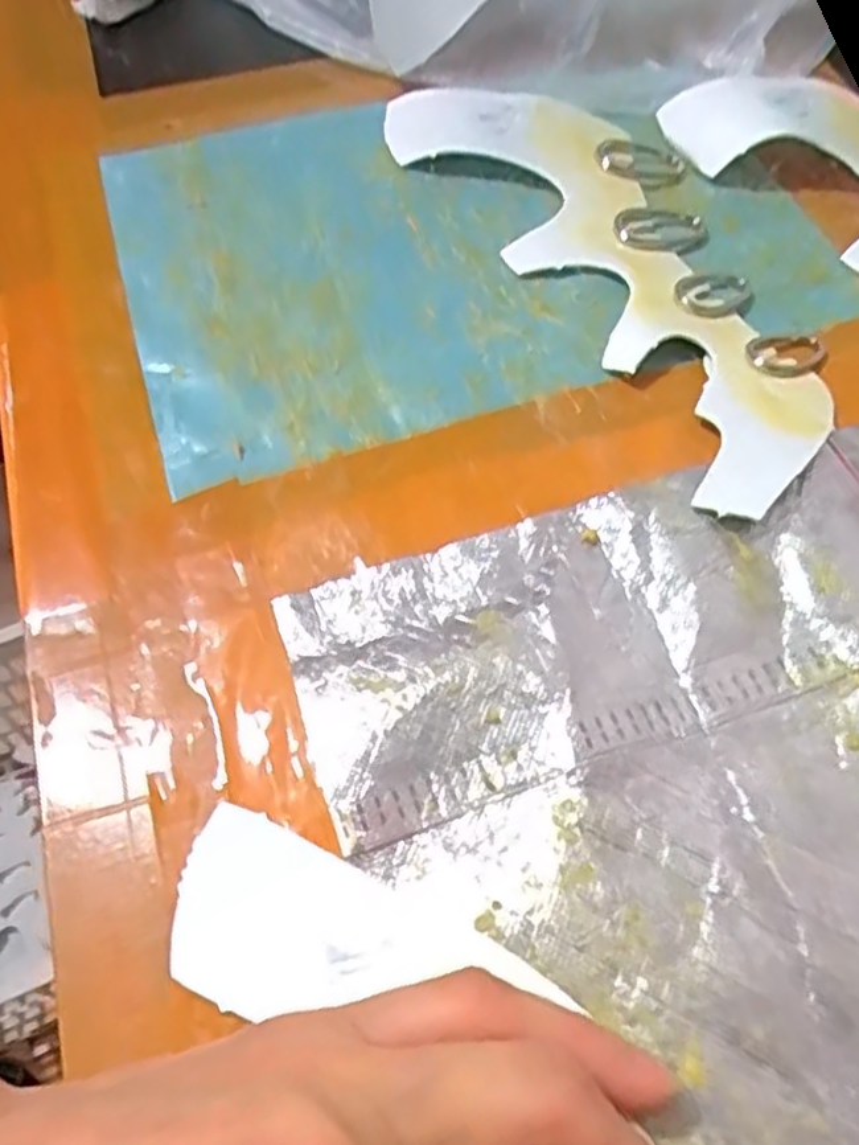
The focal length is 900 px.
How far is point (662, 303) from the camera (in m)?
0.301
